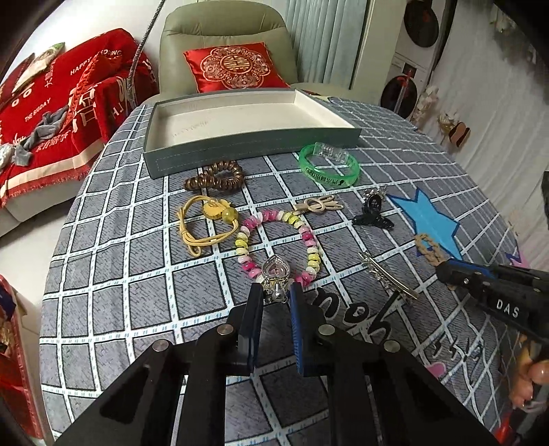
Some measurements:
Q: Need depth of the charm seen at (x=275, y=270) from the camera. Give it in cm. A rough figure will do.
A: 15 cm.
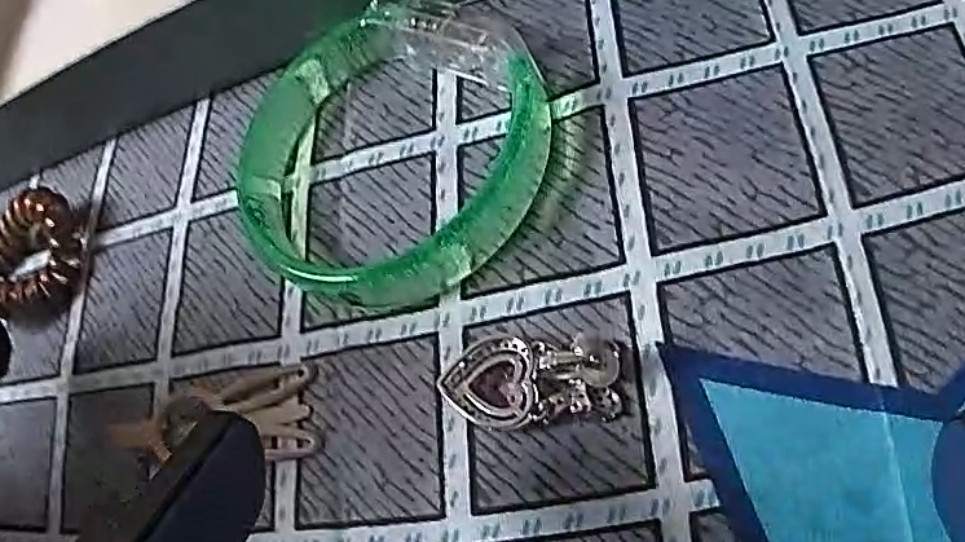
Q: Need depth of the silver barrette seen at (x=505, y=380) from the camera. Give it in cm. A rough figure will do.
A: 15 cm.
